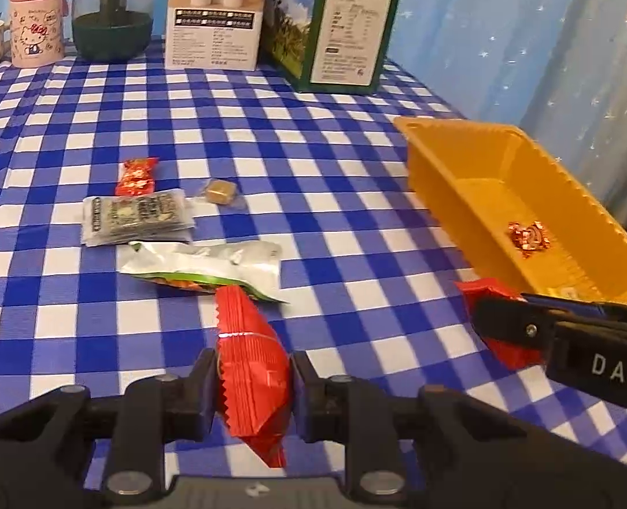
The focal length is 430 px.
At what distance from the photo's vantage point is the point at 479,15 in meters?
0.812

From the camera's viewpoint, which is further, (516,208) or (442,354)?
(516,208)

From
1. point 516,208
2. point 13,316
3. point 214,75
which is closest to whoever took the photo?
point 13,316

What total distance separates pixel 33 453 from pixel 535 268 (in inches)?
17.52

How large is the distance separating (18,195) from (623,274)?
60.2 cm

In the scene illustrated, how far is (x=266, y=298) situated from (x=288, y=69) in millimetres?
410

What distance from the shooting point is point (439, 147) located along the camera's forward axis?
17.78 inches

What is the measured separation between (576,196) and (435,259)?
0.215 metres

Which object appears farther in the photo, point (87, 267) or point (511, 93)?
point (511, 93)

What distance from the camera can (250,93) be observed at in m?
0.529

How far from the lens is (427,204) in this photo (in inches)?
16.75

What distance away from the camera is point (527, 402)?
0.284m

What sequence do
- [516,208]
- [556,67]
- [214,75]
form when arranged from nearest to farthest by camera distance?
[516,208], [214,75], [556,67]

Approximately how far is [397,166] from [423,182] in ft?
0.219

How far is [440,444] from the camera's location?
0.256 feet

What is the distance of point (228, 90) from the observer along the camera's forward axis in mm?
526

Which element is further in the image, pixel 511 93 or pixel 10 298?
pixel 511 93

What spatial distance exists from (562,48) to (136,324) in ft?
3.672

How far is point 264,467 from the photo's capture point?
0.710 ft

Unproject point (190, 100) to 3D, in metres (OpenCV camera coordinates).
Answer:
(-0.146, -0.189, 0.485)

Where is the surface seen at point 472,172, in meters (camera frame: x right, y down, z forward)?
(0.194, -0.098, 0.491)

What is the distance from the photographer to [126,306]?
10.55 inches

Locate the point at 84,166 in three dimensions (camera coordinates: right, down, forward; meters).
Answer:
(-0.213, -0.084, 0.358)
